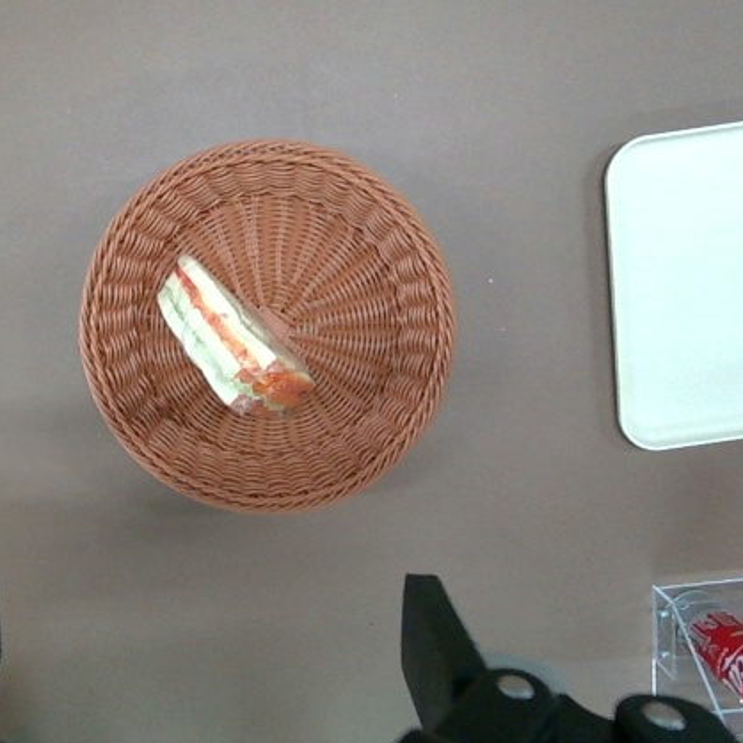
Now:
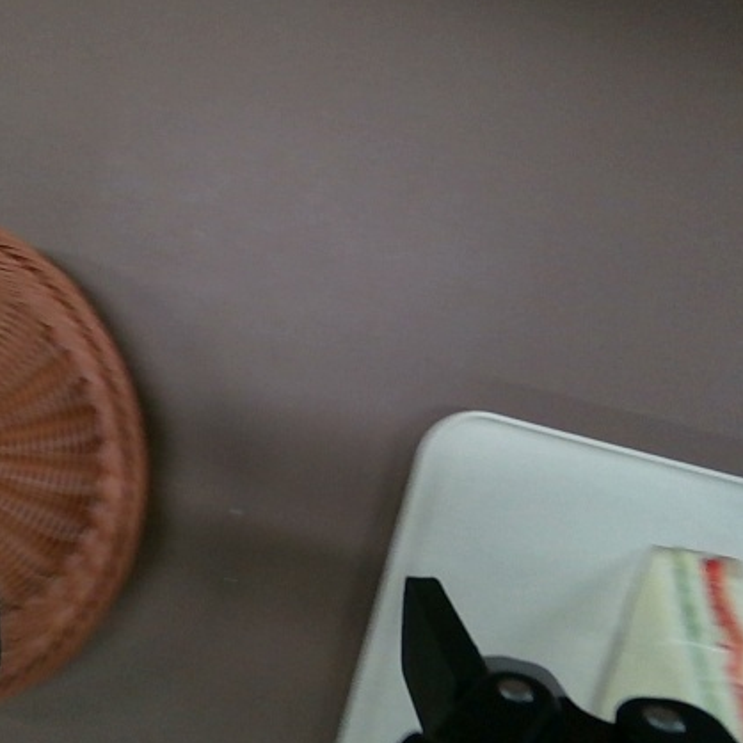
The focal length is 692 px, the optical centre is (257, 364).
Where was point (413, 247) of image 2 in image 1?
[551, 43]
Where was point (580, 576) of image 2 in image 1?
[742, 224]
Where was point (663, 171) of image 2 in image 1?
out of view
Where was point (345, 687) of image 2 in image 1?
[608, 367]
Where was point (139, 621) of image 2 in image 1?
[451, 384]
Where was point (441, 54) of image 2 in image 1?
out of view
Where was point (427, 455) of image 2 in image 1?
[611, 184]
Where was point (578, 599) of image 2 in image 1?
out of view
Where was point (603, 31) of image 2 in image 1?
out of view
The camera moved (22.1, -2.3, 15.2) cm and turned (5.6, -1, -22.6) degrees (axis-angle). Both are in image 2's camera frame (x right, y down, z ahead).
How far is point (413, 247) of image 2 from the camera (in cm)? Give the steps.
Same point in image 1: (551, 43)
Lens distortion: small
Without the rotation = (551, 43) rotated by (-5.6, 1, 22.6) degrees = (642, 252)
Parallax in x = 642 − 413 = 229 px
Pixels from centre = 642 − 257 = 385 px
Depth = (focal length × move right − pixels from centre × move ahead) ÷ parallax = (692 × 22.1 − 385 × 15.2) ÷ 229 = (15293.2 − 5852) ÷ 229 = 9441.2 ÷ 229 = 41.2 cm
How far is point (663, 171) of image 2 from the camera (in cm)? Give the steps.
Same point in image 1: out of view, so can't triangulate
Depth ≈ 39.1 cm
